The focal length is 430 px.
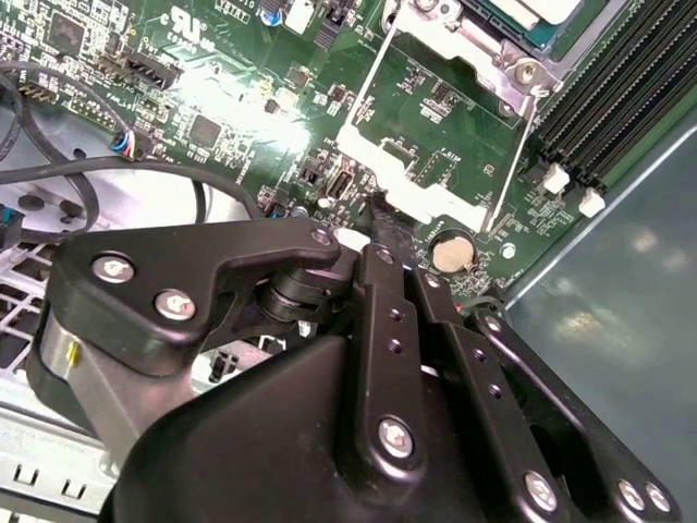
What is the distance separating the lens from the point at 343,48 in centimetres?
16.1

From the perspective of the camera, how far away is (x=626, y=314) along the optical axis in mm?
159

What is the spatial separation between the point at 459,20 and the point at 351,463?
0.490 feet

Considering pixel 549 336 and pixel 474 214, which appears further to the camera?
pixel 549 336

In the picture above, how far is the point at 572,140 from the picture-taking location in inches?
6.89

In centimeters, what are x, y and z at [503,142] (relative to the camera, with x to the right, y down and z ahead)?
(6.5, -4.9, 18.0)

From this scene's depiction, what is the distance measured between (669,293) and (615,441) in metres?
0.08

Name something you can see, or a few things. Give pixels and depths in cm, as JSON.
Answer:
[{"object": "green motherboard", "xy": [425, 98], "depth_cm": 17.0}, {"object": "cpu cover", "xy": [430, 196], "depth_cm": 14.2}, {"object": "round silver coin battery", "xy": [449, 254], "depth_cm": 20.4}]

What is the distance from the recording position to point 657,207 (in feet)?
0.55

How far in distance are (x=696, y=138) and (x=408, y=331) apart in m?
0.16

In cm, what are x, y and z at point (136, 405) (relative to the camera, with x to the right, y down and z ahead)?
(-3.1, 2.2, 6.4)

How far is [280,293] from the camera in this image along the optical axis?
4.27 inches

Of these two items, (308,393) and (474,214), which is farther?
(474,214)

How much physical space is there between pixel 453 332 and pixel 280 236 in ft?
0.15

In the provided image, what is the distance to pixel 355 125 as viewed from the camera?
177 millimetres

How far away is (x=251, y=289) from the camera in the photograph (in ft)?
0.33

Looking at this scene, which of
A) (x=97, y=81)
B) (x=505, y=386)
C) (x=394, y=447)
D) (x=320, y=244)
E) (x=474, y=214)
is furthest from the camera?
(x=97, y=81)

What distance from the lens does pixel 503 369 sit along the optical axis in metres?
0.11
